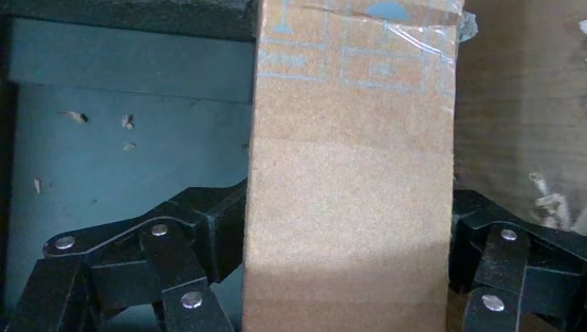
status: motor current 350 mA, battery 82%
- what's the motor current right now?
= 350 mA
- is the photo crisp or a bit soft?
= a bit soft and grainy
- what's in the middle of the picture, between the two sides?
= a cardboard box
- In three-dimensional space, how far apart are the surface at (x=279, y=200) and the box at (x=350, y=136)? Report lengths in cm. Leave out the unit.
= 2.3
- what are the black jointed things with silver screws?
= gripper fingers
